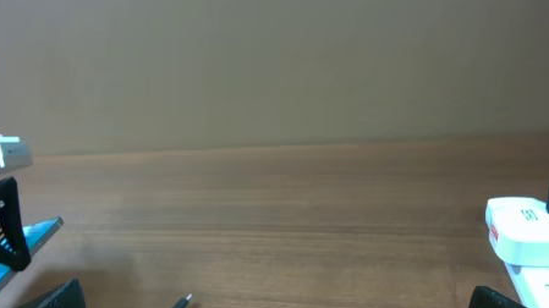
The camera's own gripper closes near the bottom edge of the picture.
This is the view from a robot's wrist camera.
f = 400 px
What's the spacing between the jaw tips and the white adapter at x=539, y=238? I need it in millimetres. Answer: 281mm
